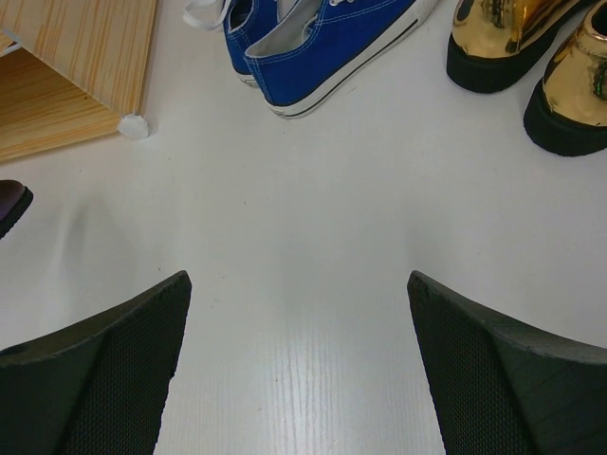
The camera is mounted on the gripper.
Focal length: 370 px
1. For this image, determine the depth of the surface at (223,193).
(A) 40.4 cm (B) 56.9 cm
A
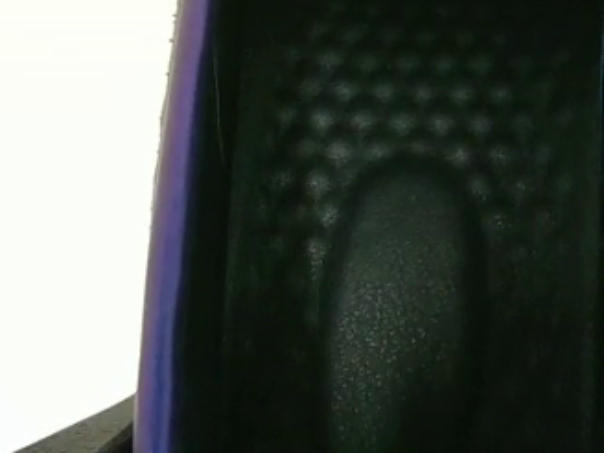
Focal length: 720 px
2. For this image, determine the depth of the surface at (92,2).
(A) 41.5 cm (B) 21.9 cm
A
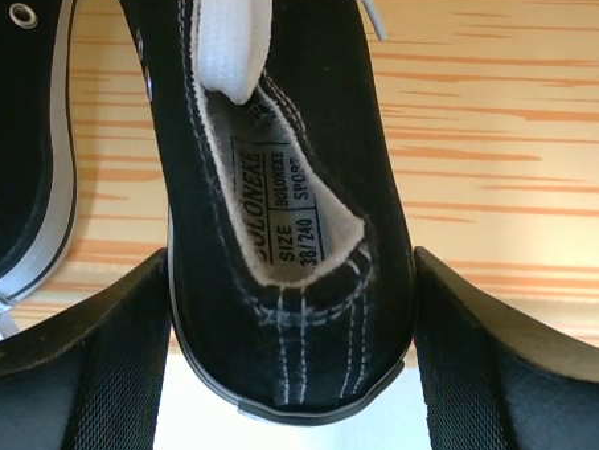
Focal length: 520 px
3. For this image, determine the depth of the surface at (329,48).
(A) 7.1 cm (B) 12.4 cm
B
